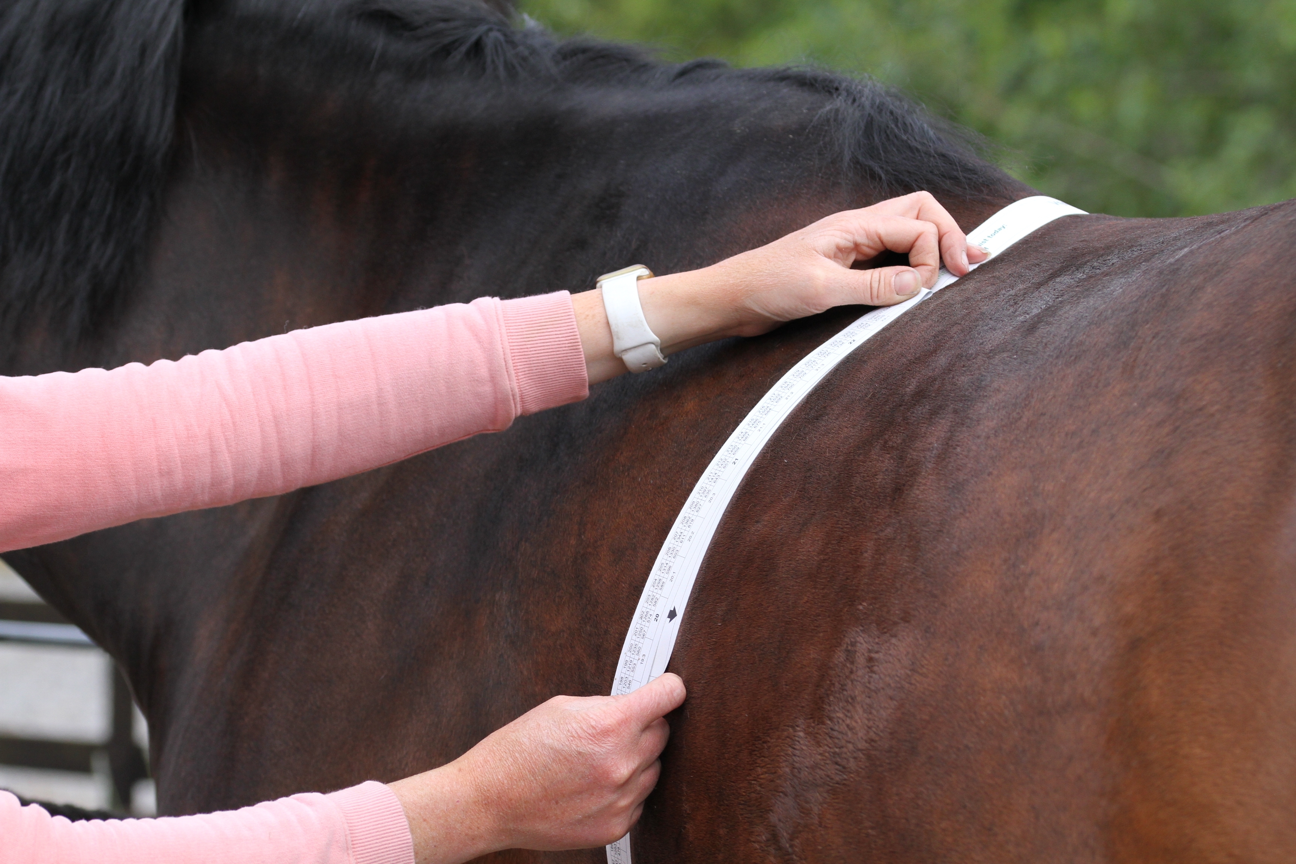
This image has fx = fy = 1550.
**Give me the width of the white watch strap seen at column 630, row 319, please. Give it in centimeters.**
roughly 2.3 cm

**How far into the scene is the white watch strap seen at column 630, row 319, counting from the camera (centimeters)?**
roughly 100.7 cm

